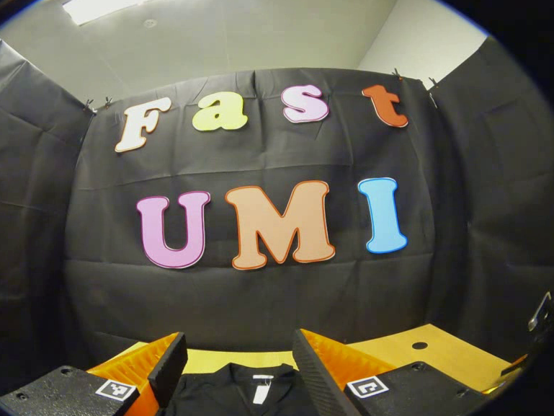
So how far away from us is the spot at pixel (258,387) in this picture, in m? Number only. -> 0.379
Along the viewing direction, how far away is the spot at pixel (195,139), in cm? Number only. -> 80.8
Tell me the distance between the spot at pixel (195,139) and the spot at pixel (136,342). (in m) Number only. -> 0.945
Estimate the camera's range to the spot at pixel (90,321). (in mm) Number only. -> 605
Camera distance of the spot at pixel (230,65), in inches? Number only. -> 72.0
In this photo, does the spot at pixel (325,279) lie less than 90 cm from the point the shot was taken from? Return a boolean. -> True
